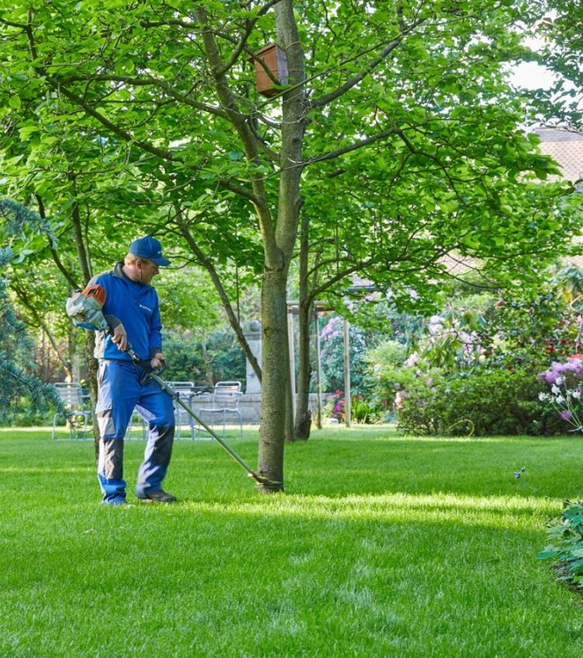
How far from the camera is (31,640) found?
300 centimetres

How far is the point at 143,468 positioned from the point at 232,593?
3176 millimetres

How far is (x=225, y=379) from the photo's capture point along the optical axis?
29.3 meters

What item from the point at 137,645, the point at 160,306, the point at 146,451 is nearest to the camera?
the point at 137,645

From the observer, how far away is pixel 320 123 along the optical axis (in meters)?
8.03

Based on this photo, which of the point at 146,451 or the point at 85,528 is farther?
the point at 146,451

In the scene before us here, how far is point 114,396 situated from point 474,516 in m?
2.63

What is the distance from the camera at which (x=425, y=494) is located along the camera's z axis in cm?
700

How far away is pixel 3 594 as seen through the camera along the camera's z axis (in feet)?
12.0

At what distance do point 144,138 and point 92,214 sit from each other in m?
2.57

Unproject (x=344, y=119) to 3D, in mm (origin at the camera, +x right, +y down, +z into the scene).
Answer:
(521, -2050, 8633)

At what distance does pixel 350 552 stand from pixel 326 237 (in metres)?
9.15

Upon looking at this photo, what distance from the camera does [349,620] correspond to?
3.21 metres

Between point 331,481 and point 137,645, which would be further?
point 331,481

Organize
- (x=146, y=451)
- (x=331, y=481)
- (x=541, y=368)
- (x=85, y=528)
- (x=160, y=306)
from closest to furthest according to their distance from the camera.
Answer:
(x=85, y=528)
(x=146, y=451)
(x=331, y=481)
(x=541, y=368)
(x=160, y=306)

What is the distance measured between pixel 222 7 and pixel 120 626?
13.7 feet

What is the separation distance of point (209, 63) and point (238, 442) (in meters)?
8.03

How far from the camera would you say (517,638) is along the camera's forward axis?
303cm

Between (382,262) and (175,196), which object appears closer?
(175,196)

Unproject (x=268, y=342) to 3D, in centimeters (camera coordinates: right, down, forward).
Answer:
(-19, 11, 721)

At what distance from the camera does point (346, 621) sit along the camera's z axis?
10.5 ft

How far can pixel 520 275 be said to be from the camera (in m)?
11.9

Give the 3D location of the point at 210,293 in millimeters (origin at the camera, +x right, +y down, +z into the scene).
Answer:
(-1631, -705, 17672)
